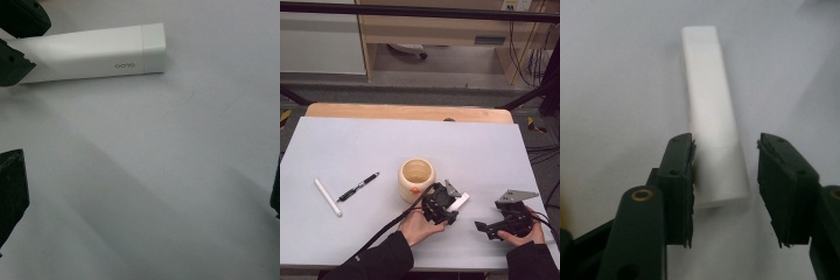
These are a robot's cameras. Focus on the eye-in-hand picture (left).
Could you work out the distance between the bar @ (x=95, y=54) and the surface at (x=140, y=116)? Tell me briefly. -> The surface at (x=140, y=116) lies at a distance from the bar @ (x=95, y=54) of about 3.9cm.
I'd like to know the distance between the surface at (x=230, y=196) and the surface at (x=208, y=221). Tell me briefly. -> The real-world distance between the surface at (x=230, y=196) and the surface at (x=208, y=221) is approximately 1.4cm.
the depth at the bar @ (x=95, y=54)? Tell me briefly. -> The bar @ (x=95, y=54) has a depth from the camera of 12.8cm.
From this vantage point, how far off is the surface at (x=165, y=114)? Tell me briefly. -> From where the picture was taken, the surface at (x=165, y=114) is about 12.9cm away.
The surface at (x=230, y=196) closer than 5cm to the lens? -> No
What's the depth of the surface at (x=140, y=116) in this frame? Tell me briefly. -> The depth of the surface at (x=140, y=116) is 13.0cm.
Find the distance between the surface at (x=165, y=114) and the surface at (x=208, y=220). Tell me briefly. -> The distance of the surface at (x=165, y=114) from the surface at (x=208, y=220) is about 5.4cm.
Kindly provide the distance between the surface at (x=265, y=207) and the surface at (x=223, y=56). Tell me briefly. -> distance from the surface at (x=265, y=207) to the surface at (x=223, y=56) is roughly 8.3cm
